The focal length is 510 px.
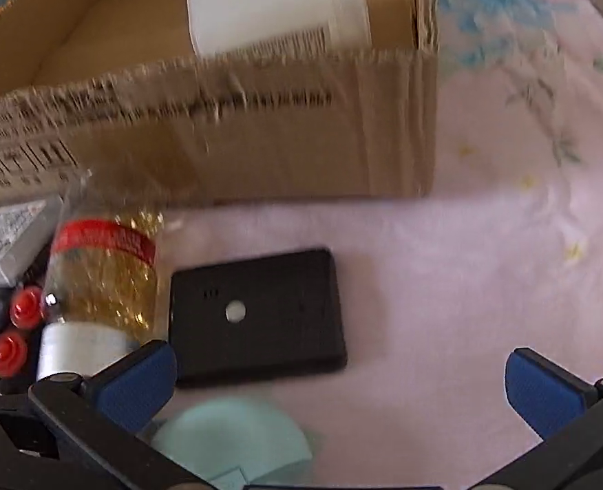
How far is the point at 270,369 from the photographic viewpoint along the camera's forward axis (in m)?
0.180

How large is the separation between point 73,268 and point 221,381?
68 millimetres

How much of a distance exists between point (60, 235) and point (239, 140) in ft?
0.259

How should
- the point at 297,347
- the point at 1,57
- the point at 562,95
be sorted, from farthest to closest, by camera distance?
1. the point at 1,57
2. the point at 562,95
3. the point at 297,347

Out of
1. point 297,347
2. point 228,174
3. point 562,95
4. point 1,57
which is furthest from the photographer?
point 1,57

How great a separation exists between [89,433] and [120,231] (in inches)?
4.92

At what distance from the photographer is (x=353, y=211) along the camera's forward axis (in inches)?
8.58

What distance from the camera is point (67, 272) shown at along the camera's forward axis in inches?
6.85

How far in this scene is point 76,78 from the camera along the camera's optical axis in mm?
290

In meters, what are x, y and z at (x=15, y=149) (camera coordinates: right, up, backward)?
(-0.132, 0.042, -0.206)

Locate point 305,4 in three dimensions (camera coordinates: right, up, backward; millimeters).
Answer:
(0, 109, -215)

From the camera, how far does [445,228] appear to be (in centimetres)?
20.6

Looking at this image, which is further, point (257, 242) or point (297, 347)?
point (257, 242)

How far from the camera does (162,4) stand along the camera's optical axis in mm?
330

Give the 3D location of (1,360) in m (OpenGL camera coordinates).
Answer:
(-0.120, -0.046, -0.175)

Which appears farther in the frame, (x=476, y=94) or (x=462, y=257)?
(x=476, y=94)

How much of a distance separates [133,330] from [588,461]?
152 millimetres

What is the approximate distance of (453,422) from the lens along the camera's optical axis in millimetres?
164

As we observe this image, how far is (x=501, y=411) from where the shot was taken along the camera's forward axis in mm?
163

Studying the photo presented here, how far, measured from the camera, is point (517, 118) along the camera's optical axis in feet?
0.760

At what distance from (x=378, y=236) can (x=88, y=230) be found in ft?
0.378

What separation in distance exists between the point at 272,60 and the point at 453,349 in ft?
0.391
